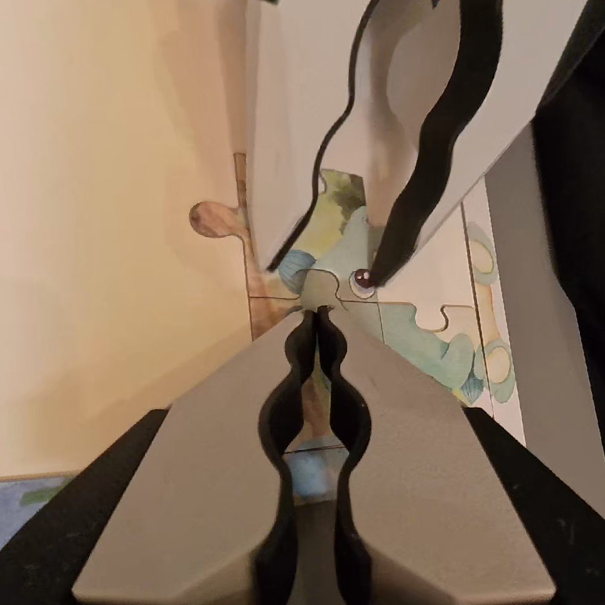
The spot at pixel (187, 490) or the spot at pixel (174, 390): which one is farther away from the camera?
the spot at pixel (174, 390)
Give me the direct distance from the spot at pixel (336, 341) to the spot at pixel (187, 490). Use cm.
5.5 cm
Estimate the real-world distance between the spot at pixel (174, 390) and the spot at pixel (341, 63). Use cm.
8.7 cm
